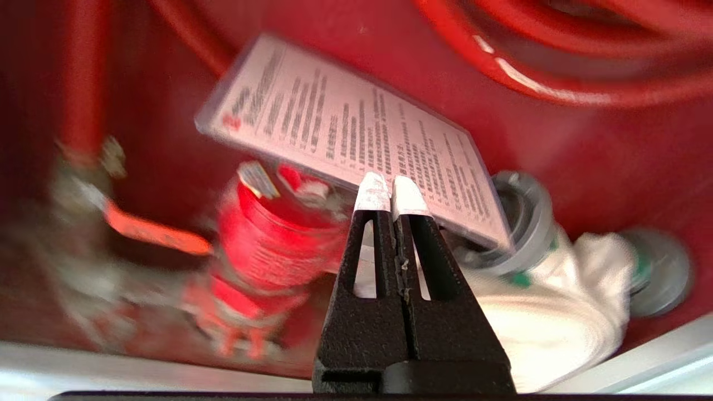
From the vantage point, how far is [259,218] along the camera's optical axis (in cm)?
25.2

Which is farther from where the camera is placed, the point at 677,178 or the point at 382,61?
the point at 677,178

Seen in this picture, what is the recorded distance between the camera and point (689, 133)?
35.8 cm

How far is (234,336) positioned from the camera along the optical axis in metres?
0.351

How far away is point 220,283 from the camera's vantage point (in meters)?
0.319

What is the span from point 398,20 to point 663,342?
0.407 m

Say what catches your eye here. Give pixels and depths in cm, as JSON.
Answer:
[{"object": "card", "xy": [356, 134], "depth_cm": 22.0}]

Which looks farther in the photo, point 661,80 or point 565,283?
point 565,283

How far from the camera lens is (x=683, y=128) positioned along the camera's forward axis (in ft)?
1.157

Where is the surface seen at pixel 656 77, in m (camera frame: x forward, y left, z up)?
(0.241, -0.200, 0.079)

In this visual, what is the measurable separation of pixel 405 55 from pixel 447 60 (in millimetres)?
34

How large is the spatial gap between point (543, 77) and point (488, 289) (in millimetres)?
197

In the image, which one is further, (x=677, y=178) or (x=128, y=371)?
(x=677, y=178)

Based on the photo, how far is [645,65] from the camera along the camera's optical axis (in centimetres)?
24.4

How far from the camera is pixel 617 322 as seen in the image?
0.386 m

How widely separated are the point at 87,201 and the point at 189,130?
0.104 m

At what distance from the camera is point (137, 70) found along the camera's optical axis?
274mm

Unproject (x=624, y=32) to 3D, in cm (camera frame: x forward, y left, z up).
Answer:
(21.9, -16.2, 9.9)
